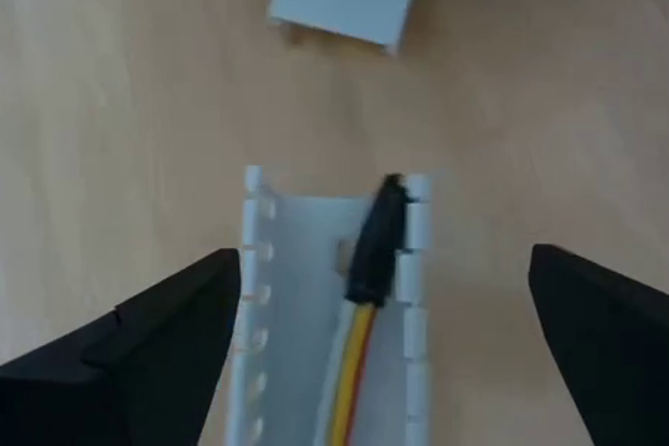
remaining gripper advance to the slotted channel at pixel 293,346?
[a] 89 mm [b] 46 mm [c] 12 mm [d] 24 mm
[b]
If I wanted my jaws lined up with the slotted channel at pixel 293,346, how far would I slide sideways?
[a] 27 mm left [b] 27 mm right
[a]
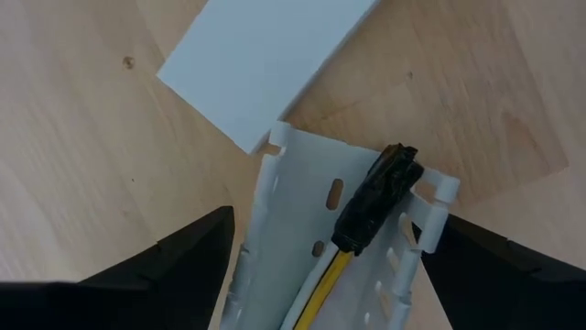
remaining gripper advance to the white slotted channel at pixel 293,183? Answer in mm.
11 mm
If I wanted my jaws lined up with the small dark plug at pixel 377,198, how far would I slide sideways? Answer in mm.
18 mm right
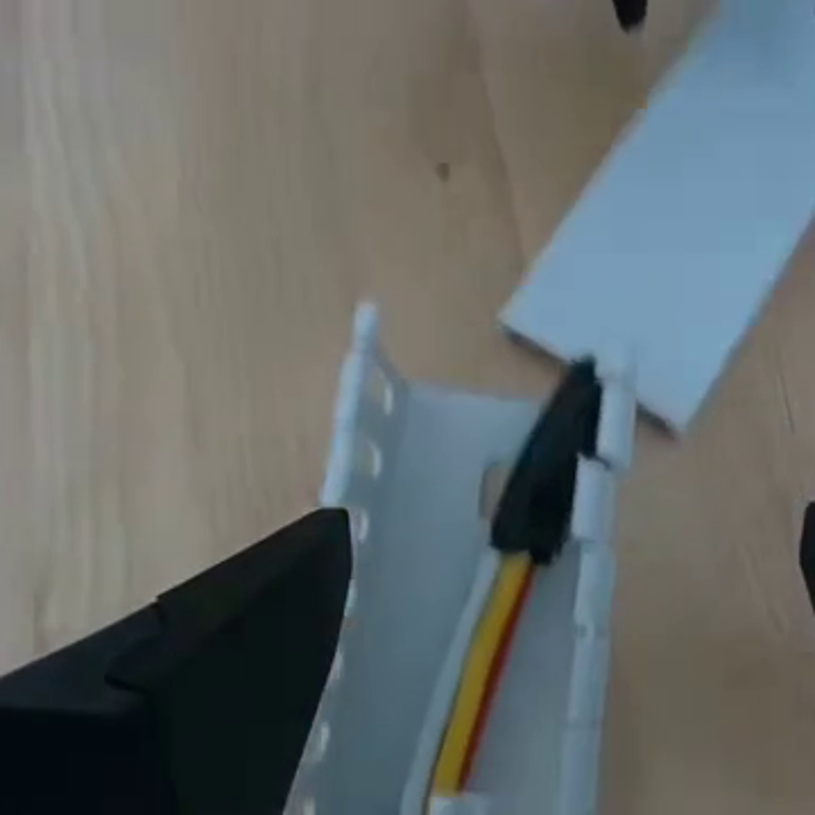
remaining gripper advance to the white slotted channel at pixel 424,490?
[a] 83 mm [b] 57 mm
[b]
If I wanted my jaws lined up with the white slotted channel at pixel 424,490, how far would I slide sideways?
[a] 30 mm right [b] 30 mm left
[b]
